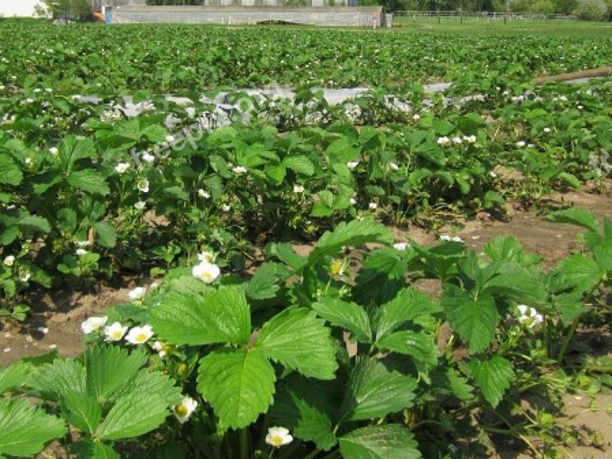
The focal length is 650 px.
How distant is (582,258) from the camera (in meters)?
2.70

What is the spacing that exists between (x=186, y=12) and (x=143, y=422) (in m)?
53.0

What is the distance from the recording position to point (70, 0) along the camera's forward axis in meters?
63.3

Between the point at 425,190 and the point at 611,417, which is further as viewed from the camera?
the point at 425,190

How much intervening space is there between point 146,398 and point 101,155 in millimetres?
2294

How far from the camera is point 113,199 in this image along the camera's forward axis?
11.9 ft

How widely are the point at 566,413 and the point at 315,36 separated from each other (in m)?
22.8

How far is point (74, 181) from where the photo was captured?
3124 millimetres

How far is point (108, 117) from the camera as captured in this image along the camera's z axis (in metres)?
4.90

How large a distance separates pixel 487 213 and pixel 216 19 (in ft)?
163

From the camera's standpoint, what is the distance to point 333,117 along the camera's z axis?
24.9 feet

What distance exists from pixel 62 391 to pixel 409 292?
0.99 metres

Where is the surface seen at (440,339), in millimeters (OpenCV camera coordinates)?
(592, 485, 3041)

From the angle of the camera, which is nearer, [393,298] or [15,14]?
[393,298]

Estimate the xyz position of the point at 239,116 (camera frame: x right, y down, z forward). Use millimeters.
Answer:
(-565, -951, 5352)

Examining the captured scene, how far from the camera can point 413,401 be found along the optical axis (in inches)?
75.1

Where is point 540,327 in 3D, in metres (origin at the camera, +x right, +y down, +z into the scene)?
(0.94, 0.39, 2.81)

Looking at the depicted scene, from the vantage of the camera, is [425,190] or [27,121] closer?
[27,121]

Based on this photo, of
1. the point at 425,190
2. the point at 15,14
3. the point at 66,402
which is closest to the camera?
the point at 66,402

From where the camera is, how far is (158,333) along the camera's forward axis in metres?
1.47

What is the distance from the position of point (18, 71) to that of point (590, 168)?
7339 millimetres

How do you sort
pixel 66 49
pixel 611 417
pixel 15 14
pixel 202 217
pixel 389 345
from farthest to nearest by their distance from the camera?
1. pixel 15 14
2. pixel 66 49
3. pixel 202 217
4. pixel 611 417
5. pixel 389 345

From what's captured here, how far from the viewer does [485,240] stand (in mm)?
4440
